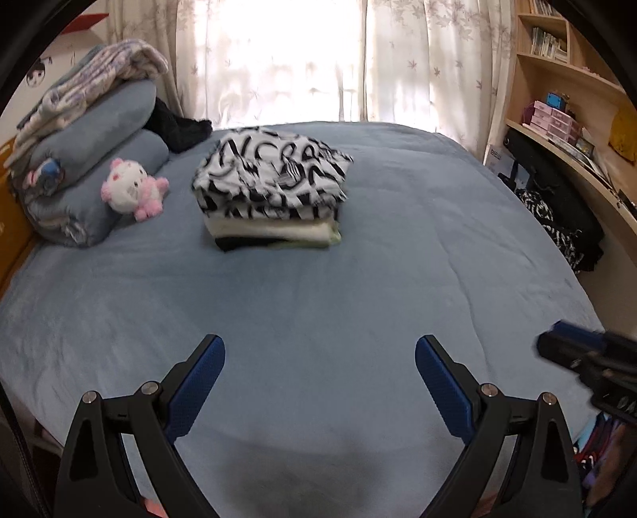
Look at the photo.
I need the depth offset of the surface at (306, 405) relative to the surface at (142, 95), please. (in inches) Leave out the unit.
-12.2

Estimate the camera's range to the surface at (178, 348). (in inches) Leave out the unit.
12.3

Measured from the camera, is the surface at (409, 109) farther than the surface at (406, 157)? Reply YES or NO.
YES

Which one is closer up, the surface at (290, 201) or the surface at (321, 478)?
surface at (321, 478)

